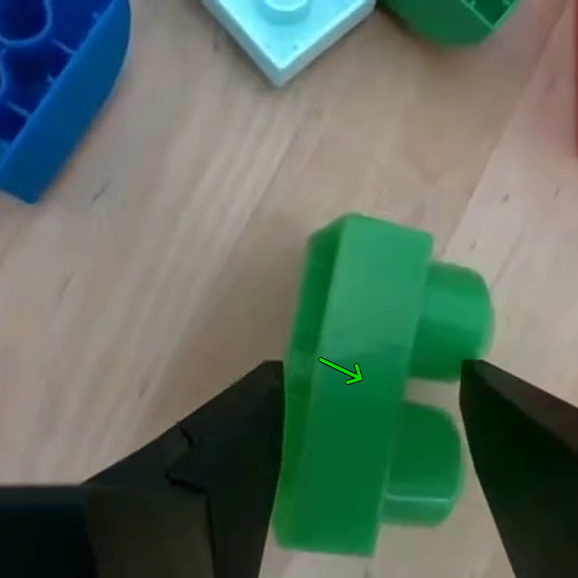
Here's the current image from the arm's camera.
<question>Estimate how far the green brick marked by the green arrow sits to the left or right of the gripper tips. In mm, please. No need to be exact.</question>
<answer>3 millimeters to the left</answer>
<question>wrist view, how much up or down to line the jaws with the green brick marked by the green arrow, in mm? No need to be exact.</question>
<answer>7 millimeters up</answer>
